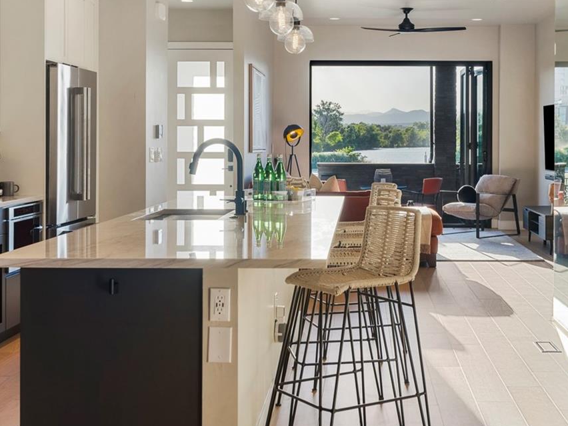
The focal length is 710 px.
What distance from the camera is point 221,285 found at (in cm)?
244

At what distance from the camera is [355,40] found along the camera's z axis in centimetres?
1019

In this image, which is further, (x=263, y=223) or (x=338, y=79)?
(x=338, y=79)

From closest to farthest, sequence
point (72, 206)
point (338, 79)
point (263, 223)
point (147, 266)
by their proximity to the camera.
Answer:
point (147, 266), point (263, 223), point (72, 206), point (338, 79)

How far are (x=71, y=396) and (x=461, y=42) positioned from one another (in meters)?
8.84

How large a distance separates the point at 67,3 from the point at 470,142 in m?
6.76

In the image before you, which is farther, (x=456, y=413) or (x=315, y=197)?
(x=315, y=197)

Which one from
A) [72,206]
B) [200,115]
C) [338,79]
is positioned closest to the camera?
[72,206]

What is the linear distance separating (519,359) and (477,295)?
1.83 metres

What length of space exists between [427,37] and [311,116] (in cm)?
207

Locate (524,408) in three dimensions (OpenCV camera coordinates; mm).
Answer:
(1153, 939, 3343)

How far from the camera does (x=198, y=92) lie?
9.03 meters

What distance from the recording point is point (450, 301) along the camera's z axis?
18.7 feet

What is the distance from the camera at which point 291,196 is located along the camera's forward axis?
14.5ft

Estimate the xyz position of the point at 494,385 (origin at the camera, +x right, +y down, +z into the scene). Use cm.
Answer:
(110, 91, 367)

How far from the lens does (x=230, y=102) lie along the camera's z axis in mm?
8955

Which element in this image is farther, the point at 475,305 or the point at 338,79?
the point at 338,79

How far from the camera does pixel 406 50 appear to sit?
10208 mm

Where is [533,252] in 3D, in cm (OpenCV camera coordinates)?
(296, 47, 816)

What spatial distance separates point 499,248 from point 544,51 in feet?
9.94

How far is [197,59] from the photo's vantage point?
902 cm

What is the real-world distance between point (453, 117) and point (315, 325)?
6530mm

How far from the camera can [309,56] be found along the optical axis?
10.3 meters
